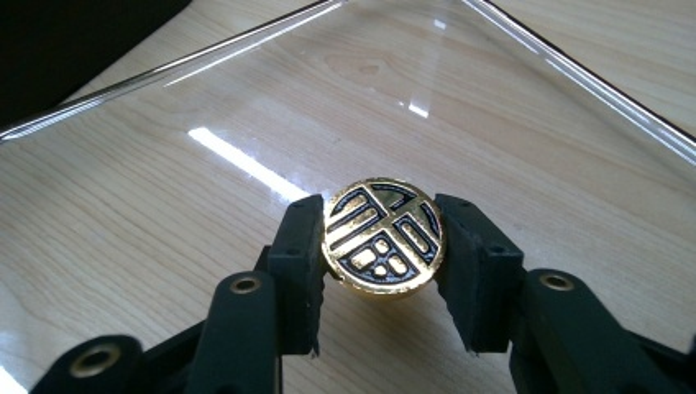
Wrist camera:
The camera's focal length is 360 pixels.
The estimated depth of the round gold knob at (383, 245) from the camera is 0.085 metres.
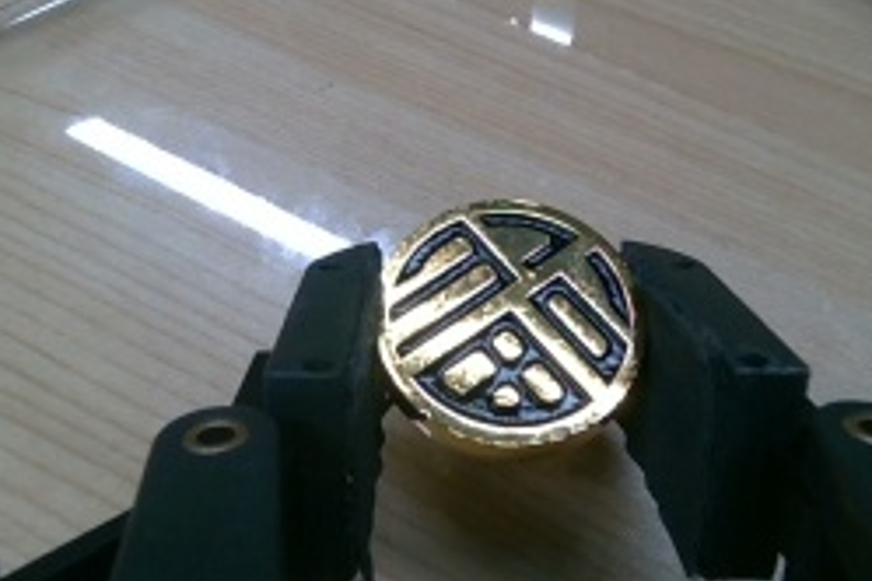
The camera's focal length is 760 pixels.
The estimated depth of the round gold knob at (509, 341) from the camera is 0.079 metres.
